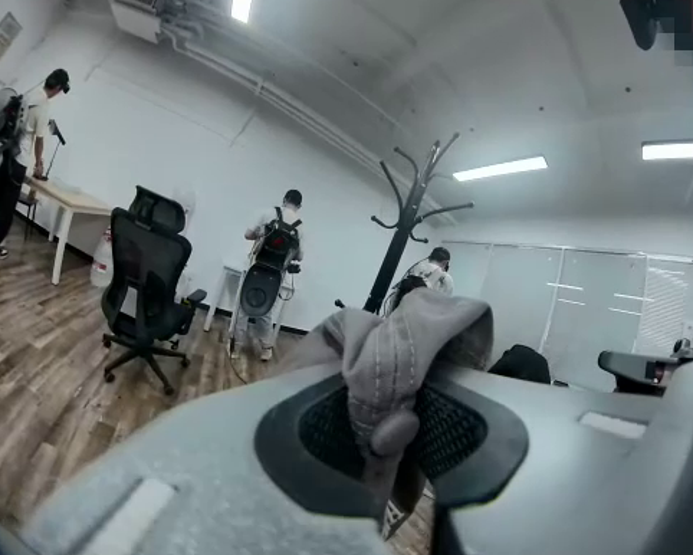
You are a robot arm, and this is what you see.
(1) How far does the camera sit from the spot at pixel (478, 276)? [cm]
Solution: 307.7 centimeters
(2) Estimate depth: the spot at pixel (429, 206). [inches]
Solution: 138.0 inches
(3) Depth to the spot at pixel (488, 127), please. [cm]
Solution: 225.4 centimeters
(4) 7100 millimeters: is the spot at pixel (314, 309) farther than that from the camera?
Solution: no
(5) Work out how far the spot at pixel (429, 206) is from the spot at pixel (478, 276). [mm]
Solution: 1503 millimeters
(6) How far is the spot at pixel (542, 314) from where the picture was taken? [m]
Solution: 2.128 meters
